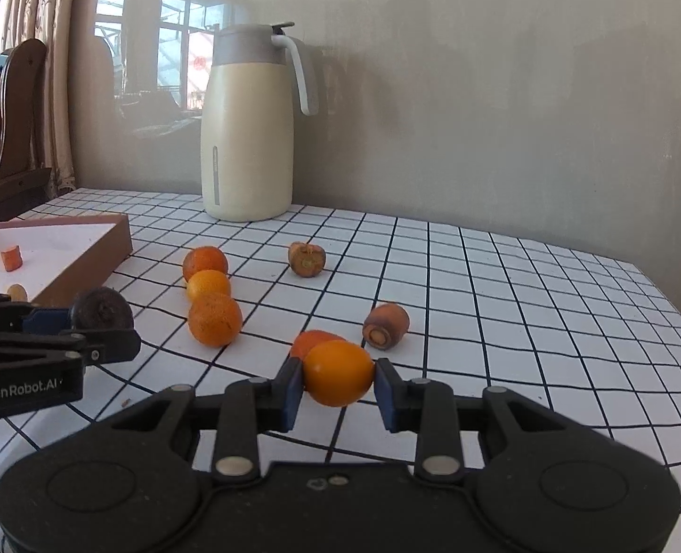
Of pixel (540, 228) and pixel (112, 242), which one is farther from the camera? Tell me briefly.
Pixel (540, 228), I'd say.
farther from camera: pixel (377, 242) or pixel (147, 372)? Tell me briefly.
Probably pixel (377, 242).
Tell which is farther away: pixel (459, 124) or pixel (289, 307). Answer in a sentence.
I think pixel (459, 124).
